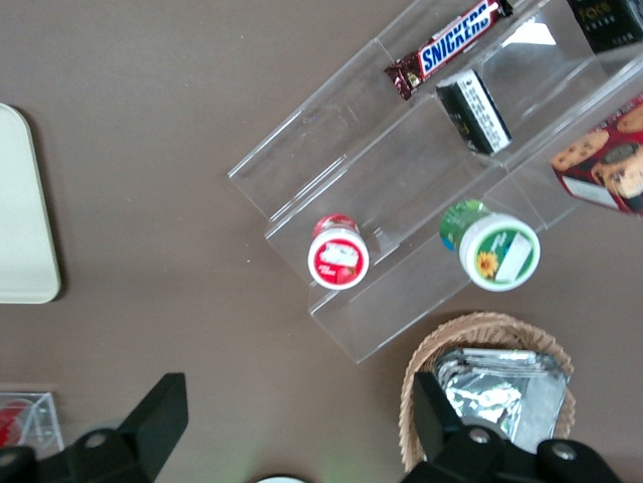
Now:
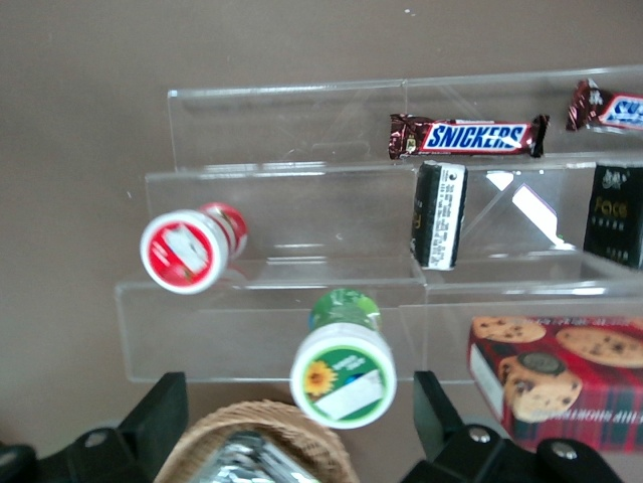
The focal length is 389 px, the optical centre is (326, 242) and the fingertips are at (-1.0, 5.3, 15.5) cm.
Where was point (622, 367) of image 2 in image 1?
out of view
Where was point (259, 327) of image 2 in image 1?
[414, 271]
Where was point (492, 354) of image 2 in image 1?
[582, 173]
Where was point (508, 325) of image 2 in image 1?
[578, 147]
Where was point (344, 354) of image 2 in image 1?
[492, 238]
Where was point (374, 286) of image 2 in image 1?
[466, 192]
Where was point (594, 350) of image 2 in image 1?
out of view
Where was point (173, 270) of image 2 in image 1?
[340, 274]
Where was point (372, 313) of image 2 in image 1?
[479, 207]
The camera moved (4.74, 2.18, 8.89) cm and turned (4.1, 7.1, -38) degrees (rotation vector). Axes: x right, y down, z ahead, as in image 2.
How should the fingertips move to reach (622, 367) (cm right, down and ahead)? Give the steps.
Match in image 1: out of view, so can't triangulate
Depth by eye ~ 20.8 cm
Right of the camera ~ 16.1 cm
Down from the camera ~ 6.8 cm
Offset = (right, down, depth) - fingertips = (16.1, 6.8, 20.8) - (-1.0, 5.3, 15.5) = (17.1, 1.5, 5.3) cm
Between the fingers? no
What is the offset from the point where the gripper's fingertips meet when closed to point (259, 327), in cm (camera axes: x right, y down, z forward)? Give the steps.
Match in image 1: (414, 271)
Lens distortion: small
Corrected for the turn = (414, 271) rotated by (-4.1, -7.1, 38) degrees = (324, 329)
Shift in x = 324 - 259 = 65 px
Pixels from centre = 324 - 326 = -2 px
Depth = (focal length * move right - pixels from centre * move ahead) / shift = (389 * 4.74 - (-2) * 8.89) / 65 = (1843.86 - (-17.78)) / 65 = 1861.64 / 65 = 28.6 cm
Right of the camera = (x - centre x) * depth / focal length = (259 - 326) * 28.6 / 389 = -4.9 cm
Down from the camera = (y - centre y) * depth / focal length = (327 - 242) * 28.6 / 389 = 6.2 cm
Offset = (right, down, depth) - fingertips = (-4.9, 6.2, 28.6) - (-1.0, 5.3, 15.5) = (-3.9, 0.9, 13.1) cm
Between the fingers? no
